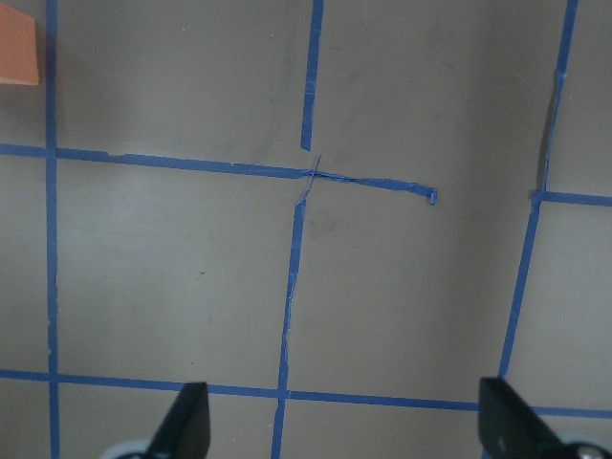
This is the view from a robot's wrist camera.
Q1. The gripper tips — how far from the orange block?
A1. approximately 40.8 cm

